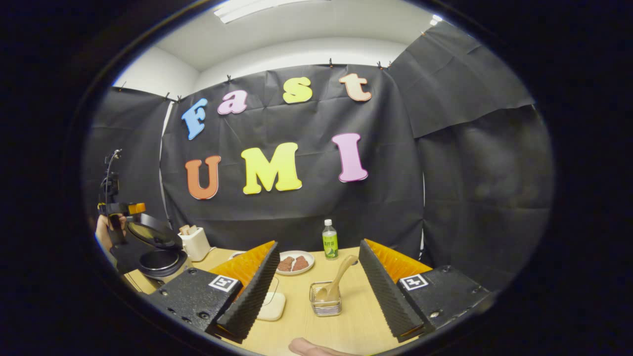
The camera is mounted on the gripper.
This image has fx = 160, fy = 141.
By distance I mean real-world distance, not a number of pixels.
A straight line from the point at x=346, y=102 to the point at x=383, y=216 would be 32.8 in long.
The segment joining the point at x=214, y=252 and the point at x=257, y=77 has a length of 55.1 in.
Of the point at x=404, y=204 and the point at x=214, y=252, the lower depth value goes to the point at x=214, y=252.
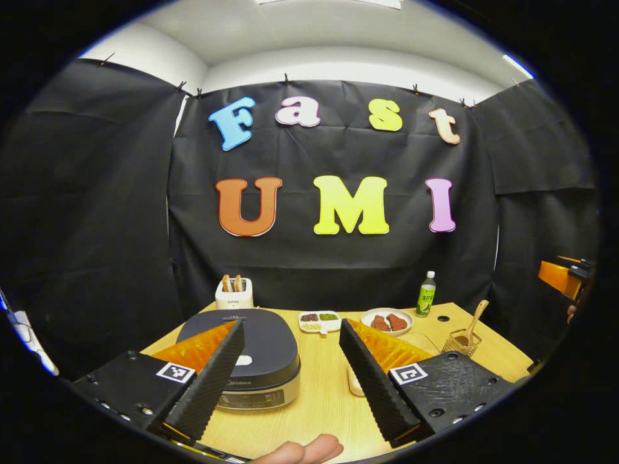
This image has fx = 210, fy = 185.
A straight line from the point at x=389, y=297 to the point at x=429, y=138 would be 36.9 in long.
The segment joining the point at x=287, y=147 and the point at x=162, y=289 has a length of 39.1 in.
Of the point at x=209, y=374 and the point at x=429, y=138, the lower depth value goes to the point at x=209, y=374.
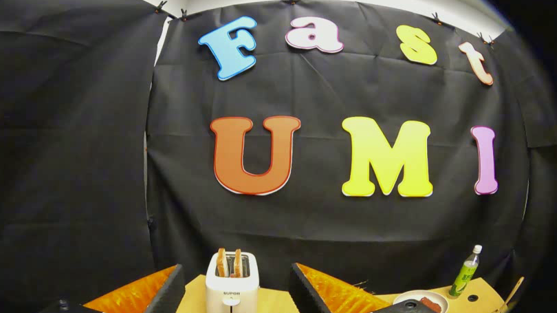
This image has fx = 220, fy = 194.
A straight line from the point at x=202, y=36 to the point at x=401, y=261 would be 51.9 in long.
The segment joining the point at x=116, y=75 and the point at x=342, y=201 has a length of 38.1 in.
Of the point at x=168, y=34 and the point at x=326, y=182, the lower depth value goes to the point at x=326, y=182.
